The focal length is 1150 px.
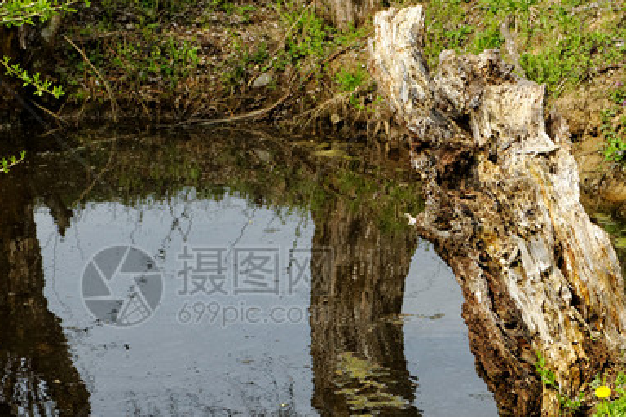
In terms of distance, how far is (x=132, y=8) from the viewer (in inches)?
482

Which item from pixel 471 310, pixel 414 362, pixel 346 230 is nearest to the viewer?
pixel 471 310

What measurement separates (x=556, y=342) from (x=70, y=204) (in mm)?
5129

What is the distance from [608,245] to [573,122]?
4614 millimetres

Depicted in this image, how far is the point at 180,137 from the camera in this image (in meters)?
11.1

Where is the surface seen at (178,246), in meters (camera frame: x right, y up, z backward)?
(-0.96, -0.27, -8.13)

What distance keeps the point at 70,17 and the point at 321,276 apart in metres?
5.74

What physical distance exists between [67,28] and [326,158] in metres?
3.37

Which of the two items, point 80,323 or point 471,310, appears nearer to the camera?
point 471,310

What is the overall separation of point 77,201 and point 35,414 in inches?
147

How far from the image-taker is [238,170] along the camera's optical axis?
10123 millimetres

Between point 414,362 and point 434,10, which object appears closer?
point 414,362

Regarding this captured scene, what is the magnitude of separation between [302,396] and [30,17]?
245 centimetres

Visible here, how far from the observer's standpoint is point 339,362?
20.8 feet

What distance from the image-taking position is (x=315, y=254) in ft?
26.6

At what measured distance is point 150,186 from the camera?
956cm

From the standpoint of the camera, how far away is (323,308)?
7.17 m

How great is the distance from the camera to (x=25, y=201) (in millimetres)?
9178

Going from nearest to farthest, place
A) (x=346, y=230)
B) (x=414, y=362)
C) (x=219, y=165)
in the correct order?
(x=414, y=362)
(x=346, y=230)
(x=219, y=165)

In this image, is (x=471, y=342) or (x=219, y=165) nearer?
(x=471, y=342)

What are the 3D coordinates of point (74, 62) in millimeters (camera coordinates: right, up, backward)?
(-2450, 1496, -11736)

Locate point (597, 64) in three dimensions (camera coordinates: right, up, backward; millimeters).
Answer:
(2310, 1168, -9764)

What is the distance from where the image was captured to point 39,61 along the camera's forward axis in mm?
11519
